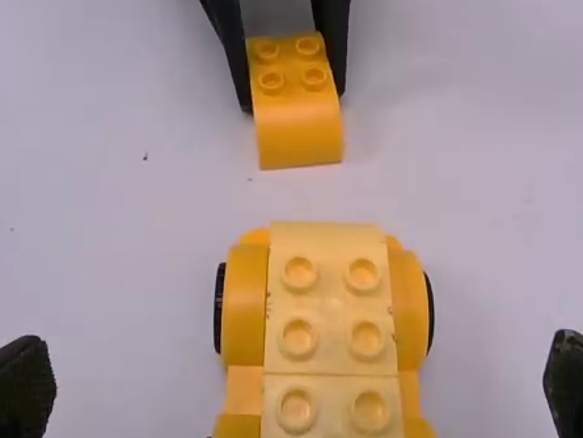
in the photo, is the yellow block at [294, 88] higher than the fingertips yes
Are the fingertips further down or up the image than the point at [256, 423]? up
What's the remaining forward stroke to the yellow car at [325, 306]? about 1.2 inches
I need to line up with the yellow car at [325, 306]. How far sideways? right by 0.3 inches
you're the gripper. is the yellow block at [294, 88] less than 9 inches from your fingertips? yes
